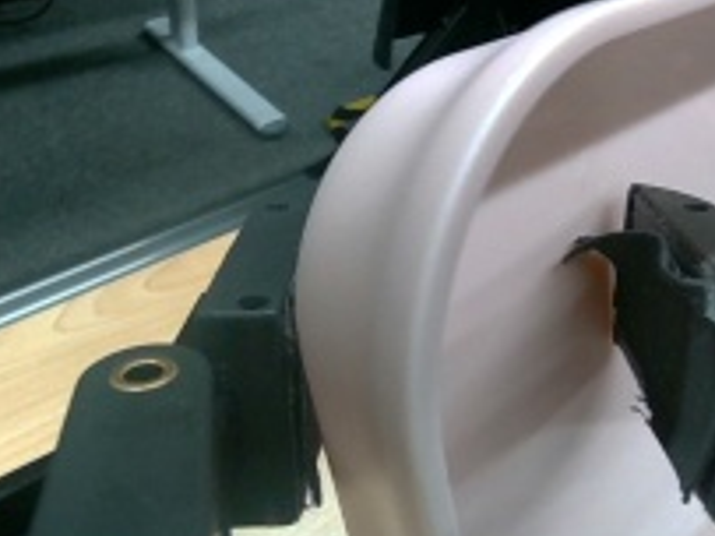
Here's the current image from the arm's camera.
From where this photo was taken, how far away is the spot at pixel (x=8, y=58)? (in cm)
178.6 centimetres
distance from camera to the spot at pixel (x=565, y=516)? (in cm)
13.5 centimetres
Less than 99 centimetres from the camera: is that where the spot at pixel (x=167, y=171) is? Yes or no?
No
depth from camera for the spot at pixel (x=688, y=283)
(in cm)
9.1 centimetres
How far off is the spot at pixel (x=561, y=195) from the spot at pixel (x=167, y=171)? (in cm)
149.0 centimetres
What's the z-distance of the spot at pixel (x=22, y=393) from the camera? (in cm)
35.2 centimetres
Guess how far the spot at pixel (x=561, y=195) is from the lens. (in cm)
11.6 centimetres
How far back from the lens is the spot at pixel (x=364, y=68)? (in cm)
188.8 centimetres
